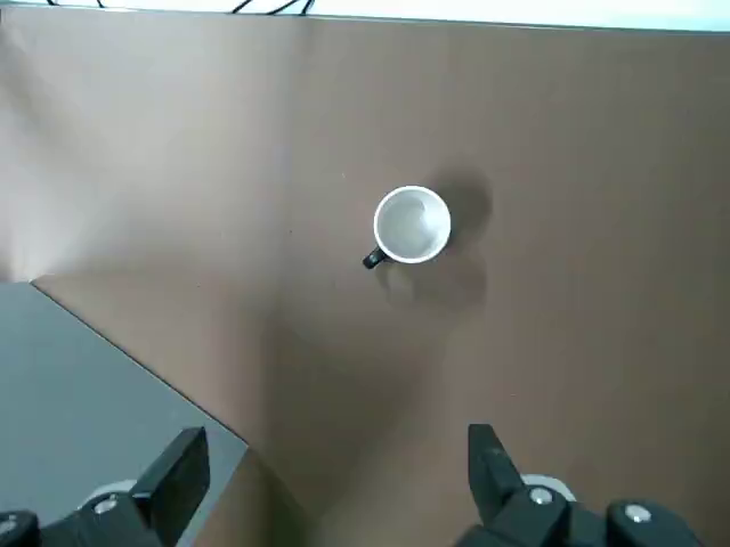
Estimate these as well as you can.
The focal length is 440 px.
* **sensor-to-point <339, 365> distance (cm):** 63.3
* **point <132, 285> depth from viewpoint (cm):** 63.0
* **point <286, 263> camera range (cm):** 62.8
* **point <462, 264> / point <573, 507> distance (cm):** 54.3
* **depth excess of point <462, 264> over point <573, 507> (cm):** 53.2
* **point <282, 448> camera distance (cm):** 63.6
